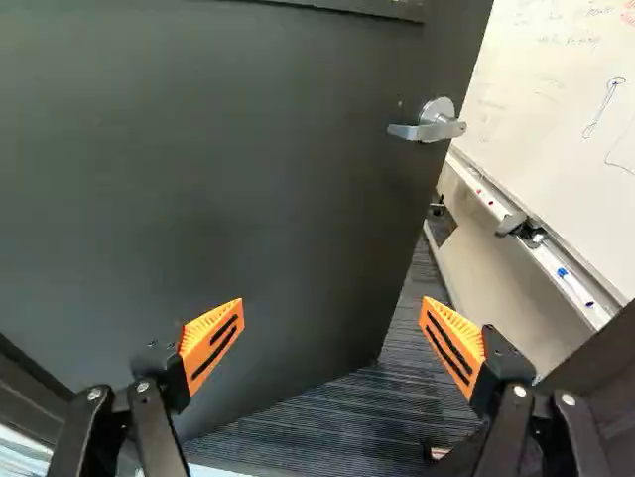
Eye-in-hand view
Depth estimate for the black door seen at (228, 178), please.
416 millimetres
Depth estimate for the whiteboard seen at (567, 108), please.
686 millimetres
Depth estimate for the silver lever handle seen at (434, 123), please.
432 millimetres
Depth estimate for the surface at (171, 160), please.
370 millimetres
